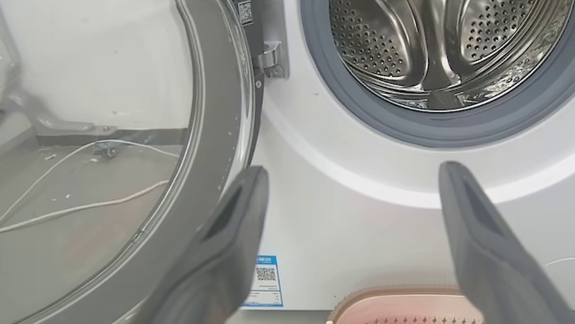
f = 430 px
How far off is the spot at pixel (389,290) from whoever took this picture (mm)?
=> 546 millimetres
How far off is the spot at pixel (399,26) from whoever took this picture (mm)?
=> 803 millimetres
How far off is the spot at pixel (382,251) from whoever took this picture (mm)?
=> 596 millimetres
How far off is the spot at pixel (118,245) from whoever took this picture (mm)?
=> 371 millimetres
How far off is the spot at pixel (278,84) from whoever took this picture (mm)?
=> 512 millimetres
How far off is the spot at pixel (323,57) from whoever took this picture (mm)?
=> 486 millimetres
